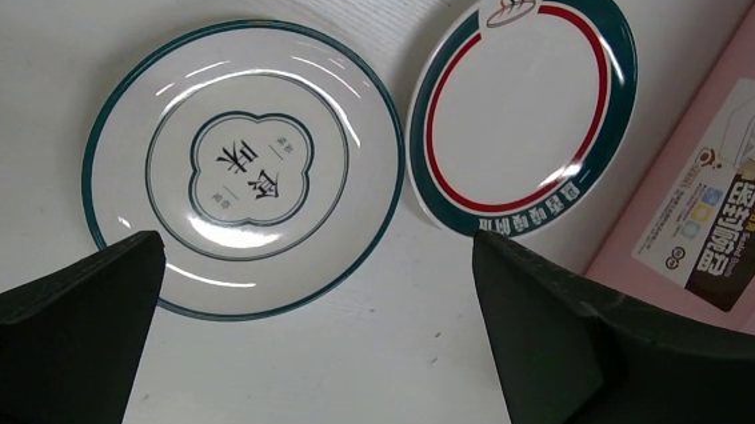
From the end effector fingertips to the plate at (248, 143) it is 155 millimetres.
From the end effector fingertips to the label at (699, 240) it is 334 millimetres.
